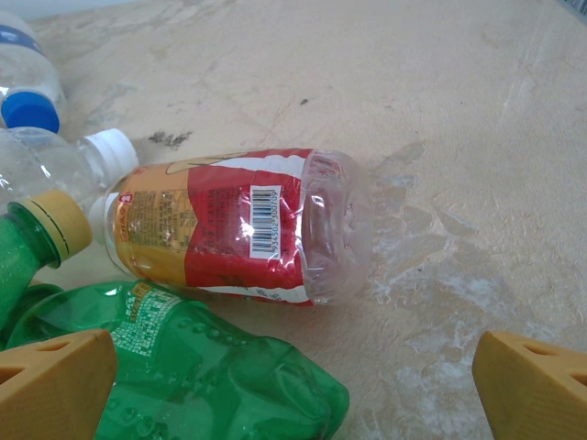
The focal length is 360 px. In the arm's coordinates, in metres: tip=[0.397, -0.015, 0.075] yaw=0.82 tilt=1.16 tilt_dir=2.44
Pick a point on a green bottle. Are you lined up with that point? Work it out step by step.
Green bottle: pixel (183, 376)
Spot straight below the gripper: (302, 372)
Gap right in the image ≈ -0.038 m
Gap up in the image ≈ 0.000 m
Image right, in the arm's axes = (cos(yaw), sin(yaw)) = (cos(0.82), sin(0.82)) = (0.682, 0.731)
Image up, in the arm's axes = (-sin(yaw), cos(yaw)) = (-0.731, 0.682)
Move = gap right × image right + gap up × image up = -0.038 × (0.682, 0.731) + 0.000 × (-0.731, 0.682) = (-0.026, -0.028) m
Target = tip + move = (0.397, -0.015) + (-0.026, -0.028) = (0.371, -0.043) m
Length of the move = √((-0.026)² + (-0.028)²) = 0.038 m
Lined up (within 0.02 m)? 0.038 ≥ 0.02, so no
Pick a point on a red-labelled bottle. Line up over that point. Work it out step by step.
Red-labelled bottle: pixel (228, 225)
Spot straight below the gripper: (302, 372)
Gap right in the image ≈ -0.023 m
Gap up in the image ≈ 0.045 m
Image right, in the arm's axes = (cos(yaw), sin(yaw)) = (cos(0.82), sin(0.82)) = (0.682, 0.731)
Image up, in the arm's axes = (-sin(yaw), cos(yaw)) = (-0.731, 0.682)
Move = gap right × image right + gap up × image up = -0.023 × (0.682, 0.731) + 0.045 × (-0.731, 0.682) = (-0.049, 0.014) m
Target = tip + move = (0.397, -0.015) + (-0.049, 0.014) = (0.348, -0.001) m
Length of the move = √((-0.049)² + 0.014²) = 0.051 m
Lined up before the move (within 0.02 m)? 0.051 ≥ 0.02, so no
